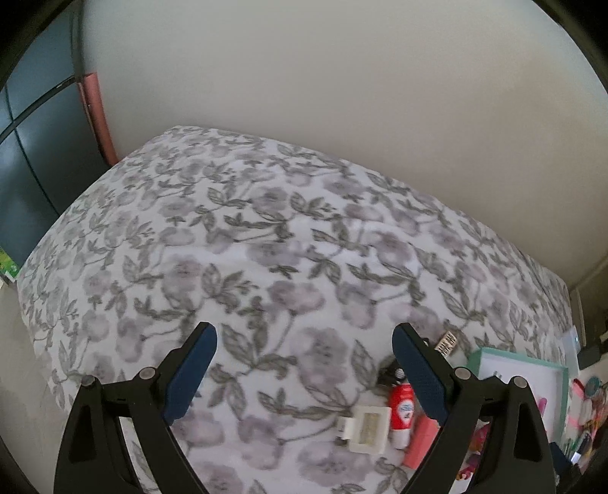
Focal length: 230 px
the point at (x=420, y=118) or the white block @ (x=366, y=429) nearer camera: The white block @ (x=366, y=429).
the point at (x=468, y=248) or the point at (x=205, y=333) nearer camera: The point at (x=205, y=333).
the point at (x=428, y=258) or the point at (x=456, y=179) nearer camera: The point at (x=428, y=258).
